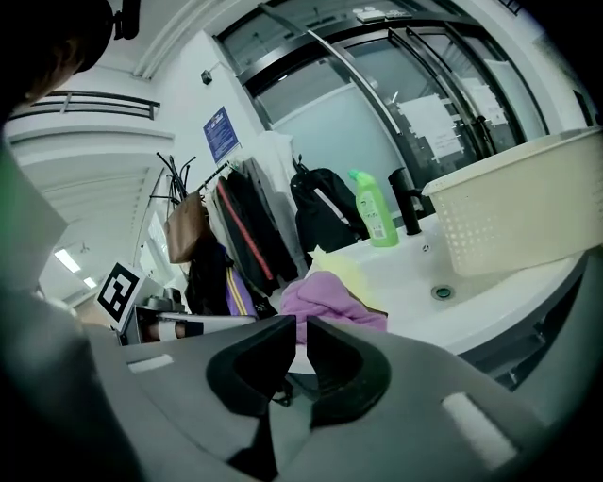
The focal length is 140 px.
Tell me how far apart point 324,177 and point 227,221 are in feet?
1.806

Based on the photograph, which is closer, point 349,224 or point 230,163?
point 349,224

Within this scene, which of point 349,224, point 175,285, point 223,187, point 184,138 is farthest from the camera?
point 184,138

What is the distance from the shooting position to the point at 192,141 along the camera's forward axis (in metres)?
1.076

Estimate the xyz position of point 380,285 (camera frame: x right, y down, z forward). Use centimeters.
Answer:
(21.5, 12.0, 34.8)

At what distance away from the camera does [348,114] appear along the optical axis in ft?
3.170

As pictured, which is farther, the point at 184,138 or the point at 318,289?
the point at 184,138

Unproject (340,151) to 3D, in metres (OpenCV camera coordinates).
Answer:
(0.328, -0.765, 1.084)

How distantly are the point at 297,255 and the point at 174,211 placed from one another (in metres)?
0.717

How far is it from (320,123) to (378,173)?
0.675m

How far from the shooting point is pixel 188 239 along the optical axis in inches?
22.54

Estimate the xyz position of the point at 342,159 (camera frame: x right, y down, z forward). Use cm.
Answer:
(34.4, -69.2, 110.1)

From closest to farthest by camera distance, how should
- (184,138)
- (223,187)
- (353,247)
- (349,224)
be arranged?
(353,247) < (349,224) < (223,187) < (184,138)

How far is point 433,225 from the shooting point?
1.066 feet

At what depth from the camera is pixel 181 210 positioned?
59.9 centimetres

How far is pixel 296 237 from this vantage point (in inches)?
28.84

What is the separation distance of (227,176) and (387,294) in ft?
3.305

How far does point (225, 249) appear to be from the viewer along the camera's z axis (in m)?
0.707

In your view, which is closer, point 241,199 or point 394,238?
point 394,238

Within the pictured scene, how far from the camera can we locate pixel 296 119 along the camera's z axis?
43.41 inches

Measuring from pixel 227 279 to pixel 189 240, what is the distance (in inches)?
10.85

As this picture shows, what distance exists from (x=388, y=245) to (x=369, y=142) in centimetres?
109.3

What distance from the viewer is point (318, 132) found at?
3.564ft
